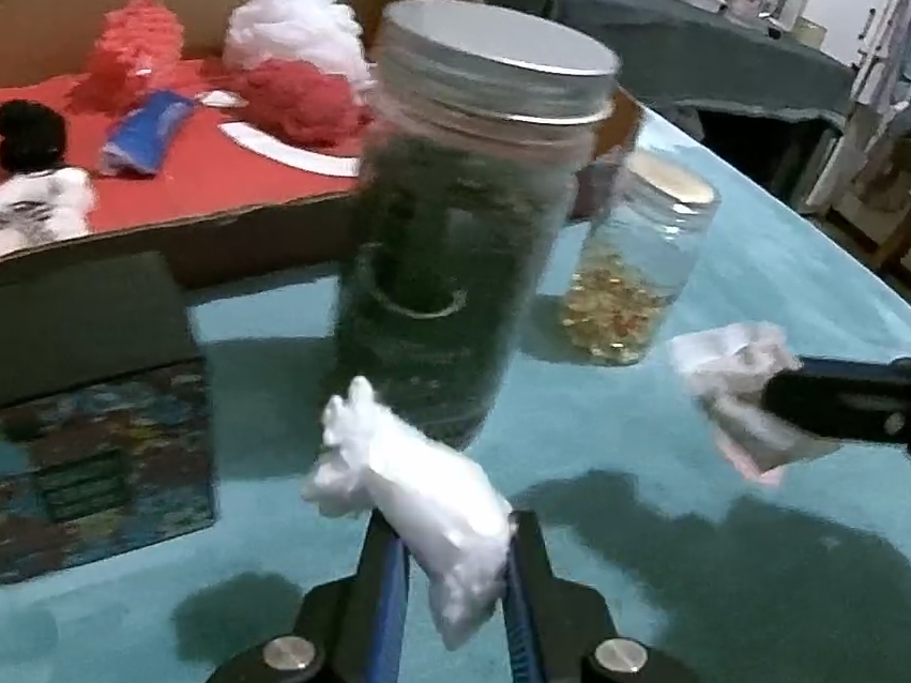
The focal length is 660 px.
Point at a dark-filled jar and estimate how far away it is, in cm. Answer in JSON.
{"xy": [489, 103], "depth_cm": 12.7}
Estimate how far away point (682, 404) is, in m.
0.25
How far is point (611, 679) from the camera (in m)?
0.08
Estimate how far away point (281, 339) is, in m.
0.23
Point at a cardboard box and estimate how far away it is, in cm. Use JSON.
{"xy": [61, 431], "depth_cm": 11.6}
